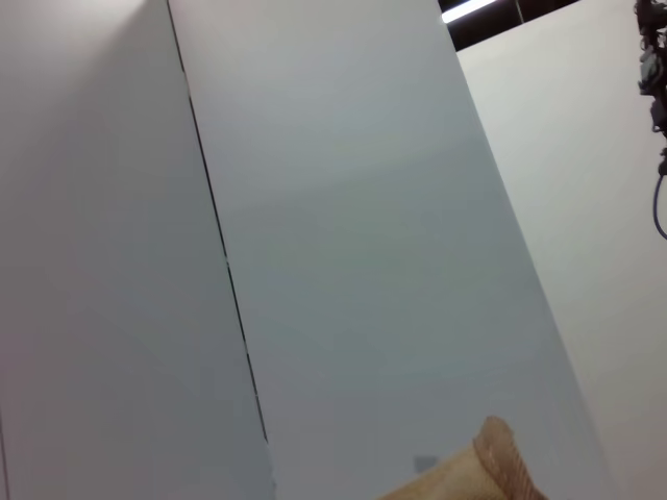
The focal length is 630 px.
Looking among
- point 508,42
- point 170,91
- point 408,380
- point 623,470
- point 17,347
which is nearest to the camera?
point 17,347

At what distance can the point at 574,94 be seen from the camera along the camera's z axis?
192.3 centimetres

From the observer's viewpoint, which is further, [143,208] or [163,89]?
[163,89]

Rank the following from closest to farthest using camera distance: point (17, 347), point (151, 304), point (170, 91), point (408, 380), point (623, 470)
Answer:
point (17, 347) < point (151, 304) < point (408, 380) < point (170, 91) < point (623, 470)

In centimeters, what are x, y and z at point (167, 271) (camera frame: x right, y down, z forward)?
(-20.0, 2.3, 80.1)

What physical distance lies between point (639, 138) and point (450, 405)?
4.481 ft

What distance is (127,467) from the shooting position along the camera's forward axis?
62.2 centimetres

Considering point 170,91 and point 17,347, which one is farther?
point 170,91

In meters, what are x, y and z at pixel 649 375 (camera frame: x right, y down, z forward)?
(0.872, 0.332, 1.732)

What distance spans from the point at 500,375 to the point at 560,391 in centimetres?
7.2

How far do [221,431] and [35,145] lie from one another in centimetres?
39.9

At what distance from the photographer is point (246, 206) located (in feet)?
3.16

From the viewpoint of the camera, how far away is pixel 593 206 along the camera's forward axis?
1853mm

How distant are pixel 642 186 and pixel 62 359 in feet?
5.60

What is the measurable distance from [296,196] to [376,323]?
0.738ft

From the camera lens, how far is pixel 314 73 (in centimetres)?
96.3

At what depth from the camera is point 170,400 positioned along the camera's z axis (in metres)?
0.72

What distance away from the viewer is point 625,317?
1.77 metres

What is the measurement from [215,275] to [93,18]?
37.4 centimetres

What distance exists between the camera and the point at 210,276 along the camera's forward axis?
90.1 centimetres

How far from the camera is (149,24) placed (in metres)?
0.98

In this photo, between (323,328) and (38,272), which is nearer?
(38,272)

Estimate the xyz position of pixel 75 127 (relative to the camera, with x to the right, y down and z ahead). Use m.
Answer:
(-0.282, -0.141, 0.721)
